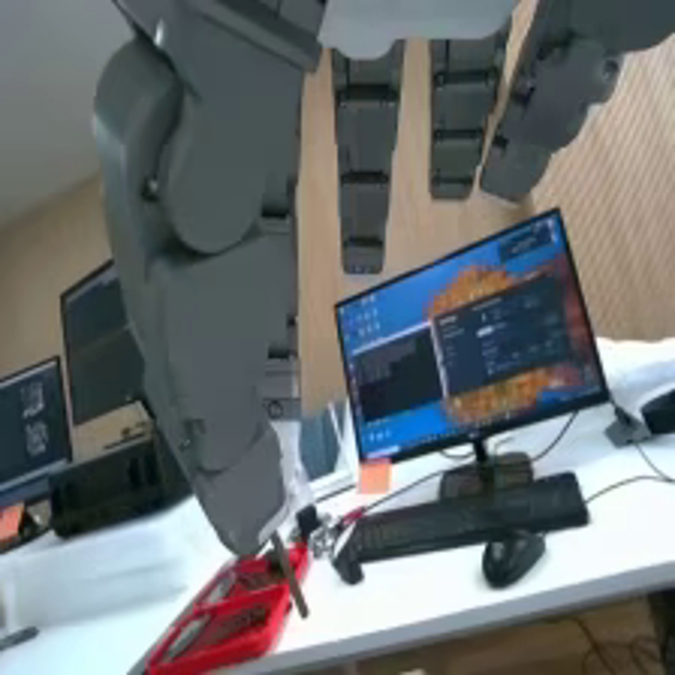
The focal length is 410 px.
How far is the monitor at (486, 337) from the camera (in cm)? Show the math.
Real size: about 54.3 cm
Edges: (346, 386), (583, 305)
Size in the image = sqrt((583 - 346)^2 + (386 - 305)^2) = 250 px
Distance = focal length * real size / size in the image = 410 * 54.3 / 250 = 89.1 cm
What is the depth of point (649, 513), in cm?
60.4
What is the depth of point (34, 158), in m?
3.098
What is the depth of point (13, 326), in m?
3.262
